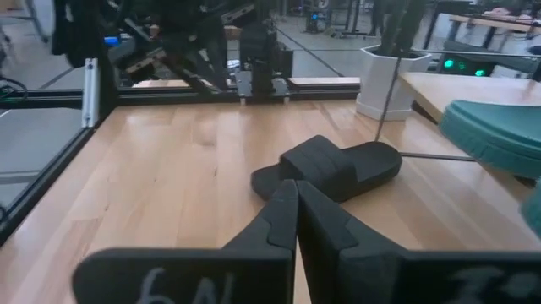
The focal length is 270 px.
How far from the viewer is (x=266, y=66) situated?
0.648 metres

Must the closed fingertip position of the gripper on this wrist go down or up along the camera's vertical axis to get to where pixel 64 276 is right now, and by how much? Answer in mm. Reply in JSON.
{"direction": "down", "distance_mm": 107}

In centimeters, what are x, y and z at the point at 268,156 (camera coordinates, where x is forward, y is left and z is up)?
(47.6, 0.1, -0.9)

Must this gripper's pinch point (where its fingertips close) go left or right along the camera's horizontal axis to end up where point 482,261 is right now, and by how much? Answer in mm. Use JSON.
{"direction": "right", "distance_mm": 17}

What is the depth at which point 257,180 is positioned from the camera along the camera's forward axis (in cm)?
37.9

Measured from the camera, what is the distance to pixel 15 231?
32.1 cm

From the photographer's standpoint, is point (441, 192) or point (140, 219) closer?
point (140, 219)

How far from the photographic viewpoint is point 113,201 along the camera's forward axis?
0.369 metres

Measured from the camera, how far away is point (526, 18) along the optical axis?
291.1cm

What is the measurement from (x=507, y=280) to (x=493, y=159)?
0.590 ft

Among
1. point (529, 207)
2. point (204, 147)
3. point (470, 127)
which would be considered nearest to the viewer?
point (529, 207)

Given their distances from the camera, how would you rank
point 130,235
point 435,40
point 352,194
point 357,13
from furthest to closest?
point 357,13, point 435,40, point 352,194, point 130,235

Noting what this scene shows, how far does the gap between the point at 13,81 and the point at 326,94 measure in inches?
29.03

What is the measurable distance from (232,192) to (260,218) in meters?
0.326

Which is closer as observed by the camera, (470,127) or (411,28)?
(470,127)

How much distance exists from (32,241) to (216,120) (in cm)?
36.6

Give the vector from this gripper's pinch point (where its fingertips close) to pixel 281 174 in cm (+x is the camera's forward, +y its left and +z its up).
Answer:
(28.2, -0.7, -1.4)

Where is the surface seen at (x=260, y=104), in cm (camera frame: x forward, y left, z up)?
(68.4, 2.0, 11.7)

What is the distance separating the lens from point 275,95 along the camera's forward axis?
2.220 feet

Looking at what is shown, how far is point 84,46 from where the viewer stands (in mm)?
568

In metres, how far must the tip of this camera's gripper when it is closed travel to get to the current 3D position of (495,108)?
0.201

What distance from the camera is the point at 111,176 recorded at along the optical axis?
0.414m

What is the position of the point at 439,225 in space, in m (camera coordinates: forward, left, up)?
(0.349, -0.219, -0.095)

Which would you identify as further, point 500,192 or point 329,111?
point 329,111

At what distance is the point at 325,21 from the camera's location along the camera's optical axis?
4.720 metres

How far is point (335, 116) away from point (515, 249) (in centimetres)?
39.1

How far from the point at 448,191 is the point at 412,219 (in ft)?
0.335
